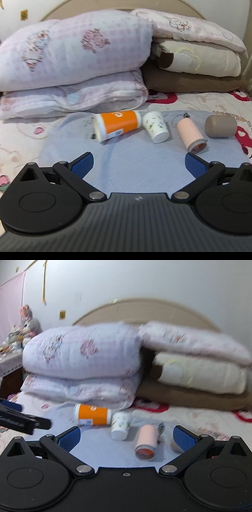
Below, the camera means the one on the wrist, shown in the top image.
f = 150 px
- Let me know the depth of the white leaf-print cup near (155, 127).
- 41.6 cm
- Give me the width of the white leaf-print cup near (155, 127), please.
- 6.0 cm
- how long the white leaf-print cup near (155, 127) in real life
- 9.9 cm
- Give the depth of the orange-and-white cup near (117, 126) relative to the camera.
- 40.8 cm
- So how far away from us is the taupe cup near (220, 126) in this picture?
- 42.2 cm
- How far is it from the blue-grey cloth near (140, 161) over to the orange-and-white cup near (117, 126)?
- 11.8 cm
